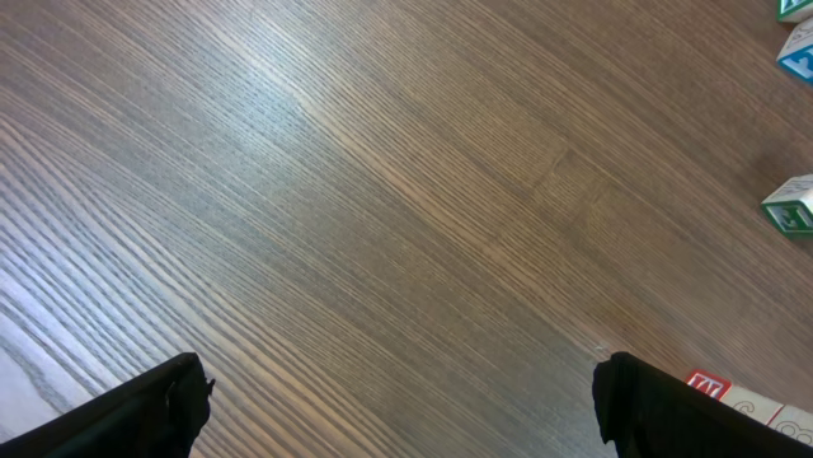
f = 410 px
Question: With respect to the gripper, is the green-lettered cube at <789, 204> located on the left or on the right?
Answer: right

Question: What's the z-distance of the green-lettered cube at <789, 204> from the camera? [mm] No need to be exact. Digits only.
Answer: 271

